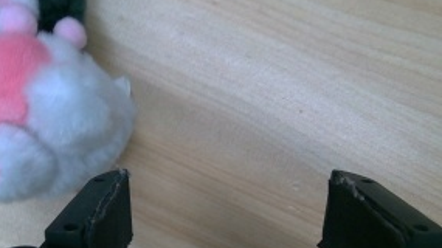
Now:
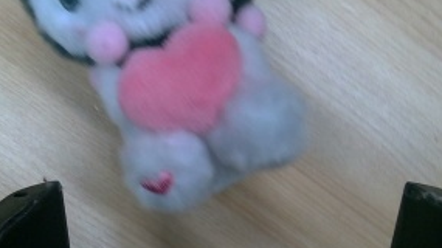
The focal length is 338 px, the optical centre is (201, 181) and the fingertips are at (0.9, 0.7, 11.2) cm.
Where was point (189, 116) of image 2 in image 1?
out of view
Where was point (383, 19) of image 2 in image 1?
[223, 18]
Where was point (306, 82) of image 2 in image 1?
[168, 85]
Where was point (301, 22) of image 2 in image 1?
[153, 35]
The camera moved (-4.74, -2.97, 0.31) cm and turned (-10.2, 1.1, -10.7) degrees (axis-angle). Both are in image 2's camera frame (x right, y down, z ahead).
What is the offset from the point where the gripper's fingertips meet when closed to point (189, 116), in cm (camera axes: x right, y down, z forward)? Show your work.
In image 1: out of view, so can't triangulate
Estimated depth ≈ 8.0 cm
Right of the camera = (x - centre x) × depth / focal length = (189 - 201) × 8.0 / 338 = -0.3 cm
Down from the camera = (y - centre y) × depth / focal length = (116 - 181) × 8.0 / 338 = -1.5 cm
From the fingertips = (right, down, depth) - fingertips = (-0.3, -1.5, 8.0) - (0.9, 0.7, 11.2) = (-1.2, -2.2, -3.2) cm
Between the fingers? no
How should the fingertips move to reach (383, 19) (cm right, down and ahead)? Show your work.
In image 1: (223, 18)
Lens distortion: small
Without the rotation = (223, 18) rotated by (10.2, -1.1, 10.7) degrees = (258, -56)
Disparity in x = 258 - 383 = -125 px
Pixels from centre = 258 - 201 = 57 px
Depth = (focal length × move right - pixels from centre × move ahead) / disparity = (338 × (-4.74) - 57 × 0.31) / (-125) = (-1602.12 - 17.67) / (-125) = -1619.79 / (-125) = 13.0 cm
Right of the camera = (x - centre x) × depth / focal length = (383 - 201) × 13.0 / 338 = 7.0 cm
Down from the camera = (y - centre y) × depth / focal length = (19 - 181) × 13.0 / 338 = -6.2 cm
From the fingertips = (right, down, depth) - fingertips = (7.0, -6.2, 13.0) - (0.9, 0.7, 11.2) = (6.1, -6.9, 1.8) cm
Between the fingers? no
